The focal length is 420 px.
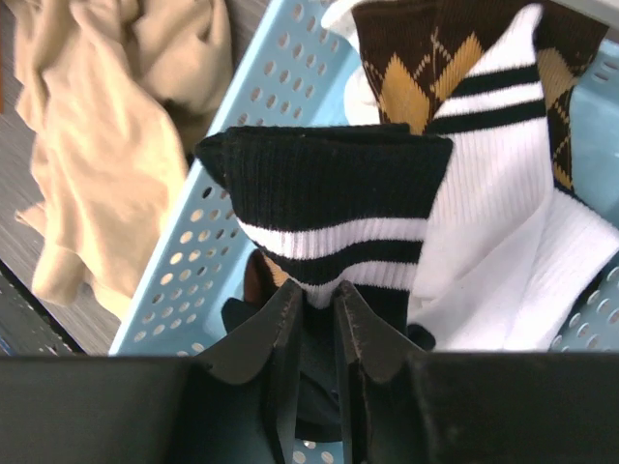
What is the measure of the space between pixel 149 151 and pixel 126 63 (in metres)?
0.05

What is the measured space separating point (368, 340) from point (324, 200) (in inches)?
1.68

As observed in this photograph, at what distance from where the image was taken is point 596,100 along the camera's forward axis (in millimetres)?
212

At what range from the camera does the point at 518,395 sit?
0.104ft

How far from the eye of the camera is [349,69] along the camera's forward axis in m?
0.26

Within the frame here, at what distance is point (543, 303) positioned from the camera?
205 mm

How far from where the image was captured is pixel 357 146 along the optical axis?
0.11 meters

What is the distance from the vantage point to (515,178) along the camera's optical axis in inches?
7.75

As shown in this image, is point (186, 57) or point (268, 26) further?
point (186, 57)

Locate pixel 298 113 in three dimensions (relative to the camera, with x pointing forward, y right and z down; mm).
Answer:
(258, -7, -73)

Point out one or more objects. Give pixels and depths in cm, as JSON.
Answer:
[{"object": "brown argyle sock", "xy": [413, 58], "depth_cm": 21.6}]

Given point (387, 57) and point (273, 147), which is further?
point (387, 57)

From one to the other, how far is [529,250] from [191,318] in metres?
0.22

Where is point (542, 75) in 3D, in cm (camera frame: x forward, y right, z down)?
(20.1, 11.4, -7.7)

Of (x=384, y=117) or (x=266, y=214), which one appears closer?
(x=266, y=214)

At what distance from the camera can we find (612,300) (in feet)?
0.60

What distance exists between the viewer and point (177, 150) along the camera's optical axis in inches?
10.13

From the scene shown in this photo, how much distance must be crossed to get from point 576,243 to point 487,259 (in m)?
0.04
